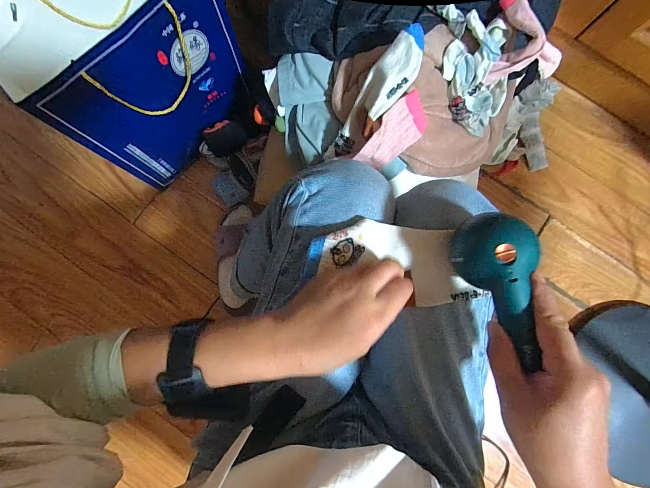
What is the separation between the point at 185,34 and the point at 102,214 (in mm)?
470

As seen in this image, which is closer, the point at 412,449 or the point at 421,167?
the point at 412,449

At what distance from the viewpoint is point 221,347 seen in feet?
0.803

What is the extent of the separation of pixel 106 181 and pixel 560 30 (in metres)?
1.130

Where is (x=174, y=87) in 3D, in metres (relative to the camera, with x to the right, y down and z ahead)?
(-0.262, -0.272, 0.533)

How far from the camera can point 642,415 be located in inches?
26.00

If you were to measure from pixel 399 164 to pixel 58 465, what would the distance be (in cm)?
50.2

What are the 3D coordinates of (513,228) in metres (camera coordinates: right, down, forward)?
(0.157, -0.013, 0.254)

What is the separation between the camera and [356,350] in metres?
0.240

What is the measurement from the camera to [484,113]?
1.638ft

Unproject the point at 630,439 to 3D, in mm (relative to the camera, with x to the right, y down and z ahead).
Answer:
(681, 436, 684)

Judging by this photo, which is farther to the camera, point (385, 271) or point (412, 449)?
point (412, 449)

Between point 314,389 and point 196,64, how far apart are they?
0.562 meters

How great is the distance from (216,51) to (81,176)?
0.462 m

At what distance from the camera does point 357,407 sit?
0.368 meters

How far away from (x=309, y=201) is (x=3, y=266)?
0.808 m

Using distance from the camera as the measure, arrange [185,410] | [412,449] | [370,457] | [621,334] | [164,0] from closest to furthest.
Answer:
[370,457] < [185,410] < [412,449] < [164,0] < [621,334]

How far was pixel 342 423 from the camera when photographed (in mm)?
351

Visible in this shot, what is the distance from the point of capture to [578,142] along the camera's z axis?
791 mm

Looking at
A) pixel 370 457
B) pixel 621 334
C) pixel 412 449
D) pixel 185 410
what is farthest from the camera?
pixel 621 334

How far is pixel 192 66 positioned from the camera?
1.767ft

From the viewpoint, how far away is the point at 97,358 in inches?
9.17

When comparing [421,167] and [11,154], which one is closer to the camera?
[421,167]
